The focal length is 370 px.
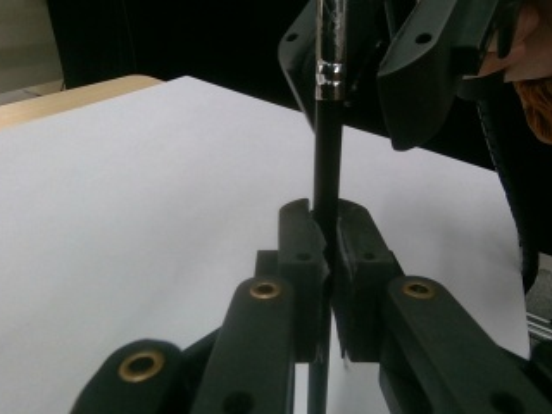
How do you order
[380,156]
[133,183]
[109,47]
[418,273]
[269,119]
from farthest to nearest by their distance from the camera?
[109,47], [269,119], [380,156], [133,183], [418,273]

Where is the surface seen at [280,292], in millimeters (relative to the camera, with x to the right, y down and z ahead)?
(1, 16, 70)

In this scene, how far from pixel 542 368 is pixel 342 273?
0.040 metres

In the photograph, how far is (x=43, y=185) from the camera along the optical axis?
311mm

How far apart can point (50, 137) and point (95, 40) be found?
1.057m

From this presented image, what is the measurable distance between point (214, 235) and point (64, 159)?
0.171 m

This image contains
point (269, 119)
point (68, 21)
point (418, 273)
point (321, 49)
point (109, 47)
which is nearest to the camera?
point (321, 49)

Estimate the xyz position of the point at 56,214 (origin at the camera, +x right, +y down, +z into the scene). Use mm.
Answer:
(-165, 6, 282)

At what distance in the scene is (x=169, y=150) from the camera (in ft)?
1.285

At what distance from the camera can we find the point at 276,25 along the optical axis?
1014 mm

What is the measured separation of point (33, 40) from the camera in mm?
1484

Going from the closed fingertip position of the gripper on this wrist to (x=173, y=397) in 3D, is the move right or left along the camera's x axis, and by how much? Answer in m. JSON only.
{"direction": "left", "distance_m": 0.028}

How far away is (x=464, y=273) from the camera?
0.297 meters

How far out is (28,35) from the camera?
1.458m

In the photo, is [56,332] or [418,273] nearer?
[56,332]

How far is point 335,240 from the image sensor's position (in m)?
0.092

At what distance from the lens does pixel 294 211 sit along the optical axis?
101 mm

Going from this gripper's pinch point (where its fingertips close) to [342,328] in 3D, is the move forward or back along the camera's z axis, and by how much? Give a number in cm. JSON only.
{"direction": "back", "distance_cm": 2.8}

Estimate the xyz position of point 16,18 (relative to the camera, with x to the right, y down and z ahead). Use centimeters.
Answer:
(-96.4, -70.3, 139.7)

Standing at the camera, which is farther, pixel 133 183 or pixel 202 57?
pixel 202 57

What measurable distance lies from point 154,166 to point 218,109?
175 millimetres

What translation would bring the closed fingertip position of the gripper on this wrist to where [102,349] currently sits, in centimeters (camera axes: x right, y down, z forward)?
(-10.5, 6.9, 8.7)

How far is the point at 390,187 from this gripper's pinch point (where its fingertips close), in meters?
0.308

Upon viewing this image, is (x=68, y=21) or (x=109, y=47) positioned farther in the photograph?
(x=109, y=47)

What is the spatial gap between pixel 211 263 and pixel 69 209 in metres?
0.122

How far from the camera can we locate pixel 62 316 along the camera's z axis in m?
0.212

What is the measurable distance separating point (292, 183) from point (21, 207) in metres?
0.228
